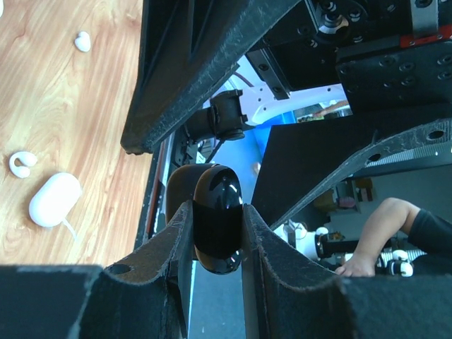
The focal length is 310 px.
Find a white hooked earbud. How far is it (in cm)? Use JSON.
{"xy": [25, 157], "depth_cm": 32.3}
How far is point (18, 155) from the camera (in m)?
0.320
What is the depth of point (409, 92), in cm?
15.2
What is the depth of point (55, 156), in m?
0.367
